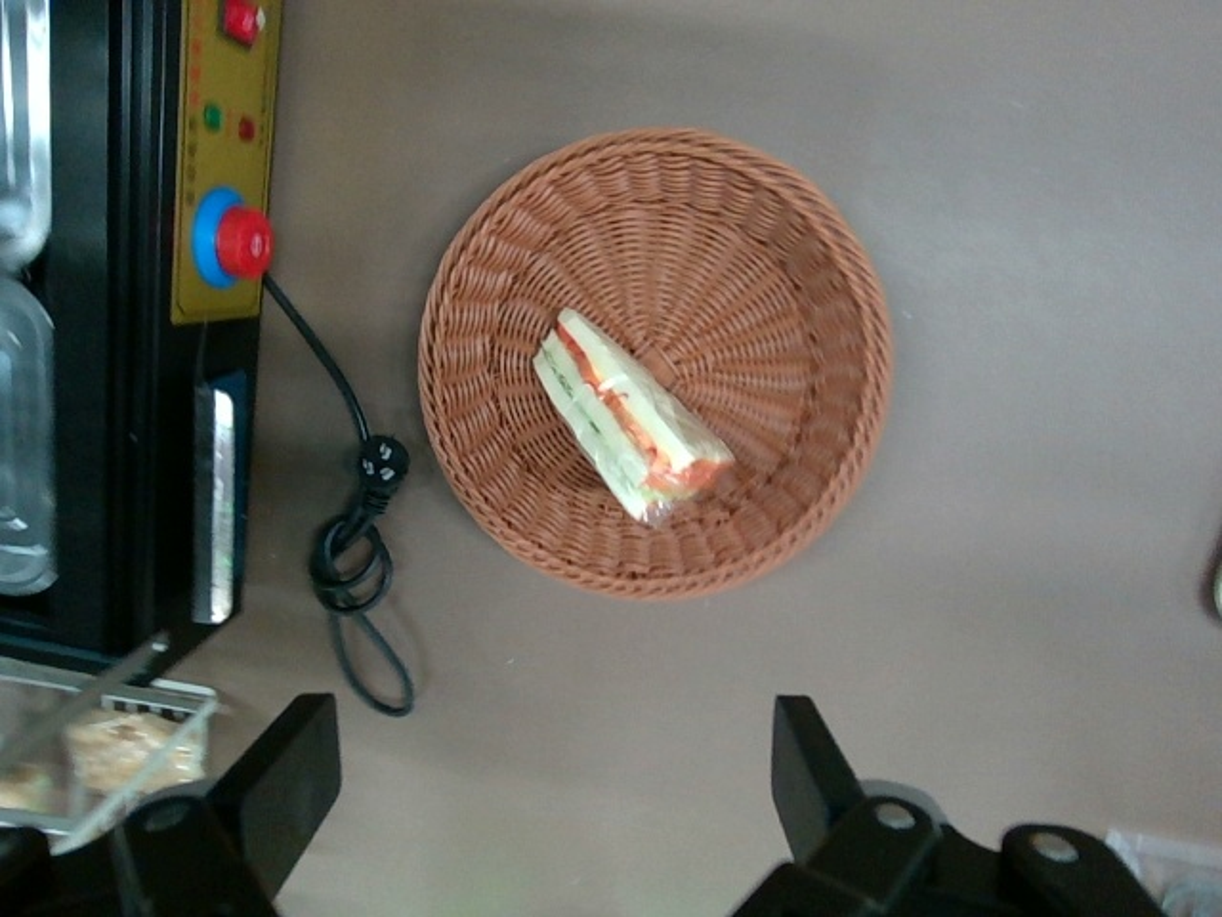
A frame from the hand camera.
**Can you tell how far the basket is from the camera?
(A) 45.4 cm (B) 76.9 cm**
A

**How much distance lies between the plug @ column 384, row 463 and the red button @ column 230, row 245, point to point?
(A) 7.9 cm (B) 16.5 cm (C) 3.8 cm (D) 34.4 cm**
B

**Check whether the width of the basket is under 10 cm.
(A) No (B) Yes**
A

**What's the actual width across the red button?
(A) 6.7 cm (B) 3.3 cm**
B

